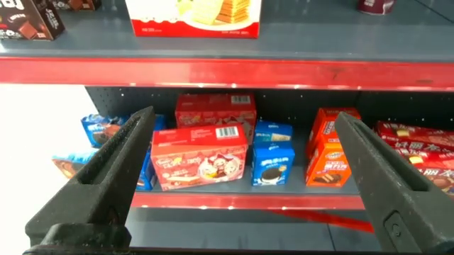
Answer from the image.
Prompt: Find the true width of the red box. Reply in plain English.
Response: The red box measures 0.161 metres across.

Prompt: how long is the thing, the red box
Reply in plain English.
Response: Judging from the image, the red box is about 0.228 metres long.

